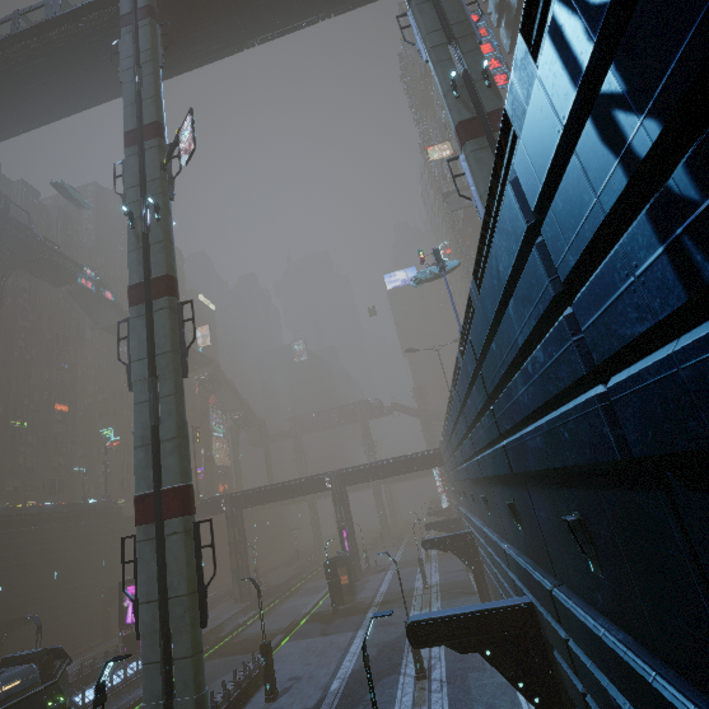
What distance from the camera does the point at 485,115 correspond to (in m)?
16.9

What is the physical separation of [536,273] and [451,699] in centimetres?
1930

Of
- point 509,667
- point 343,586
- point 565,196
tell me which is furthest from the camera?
point 343,586

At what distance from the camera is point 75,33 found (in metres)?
27.5

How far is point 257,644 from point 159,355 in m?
29.0

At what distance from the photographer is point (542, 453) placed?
6749 mm

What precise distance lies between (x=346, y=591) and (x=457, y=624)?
103ft

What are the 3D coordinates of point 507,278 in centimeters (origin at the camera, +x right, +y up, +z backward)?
(233, 115, -632)

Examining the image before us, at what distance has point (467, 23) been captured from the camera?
739 inches

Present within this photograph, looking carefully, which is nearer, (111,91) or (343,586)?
(111,91)

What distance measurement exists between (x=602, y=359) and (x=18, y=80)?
41.7 meters

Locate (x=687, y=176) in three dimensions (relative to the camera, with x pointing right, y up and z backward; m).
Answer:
(1.94, 1.03, -2.45)

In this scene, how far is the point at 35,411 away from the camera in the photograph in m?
53.3

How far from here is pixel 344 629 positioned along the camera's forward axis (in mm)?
28654

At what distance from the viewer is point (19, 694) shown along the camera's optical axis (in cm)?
1713

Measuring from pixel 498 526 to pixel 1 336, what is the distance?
62.2 meters

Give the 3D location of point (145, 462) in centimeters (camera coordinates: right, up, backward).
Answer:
(-796, -414, -1521)

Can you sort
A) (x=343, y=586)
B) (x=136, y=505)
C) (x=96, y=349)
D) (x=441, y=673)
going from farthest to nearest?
(x=96, y=349), (x=343, y=586), (x=441, y=673), (x=136, y=505)

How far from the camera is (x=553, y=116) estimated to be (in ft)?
12.5

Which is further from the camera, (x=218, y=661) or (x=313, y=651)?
(x=218, y=661)

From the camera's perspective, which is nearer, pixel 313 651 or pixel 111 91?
pixel 313 651

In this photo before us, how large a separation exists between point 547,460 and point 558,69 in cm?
527

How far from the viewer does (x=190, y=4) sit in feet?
90.0
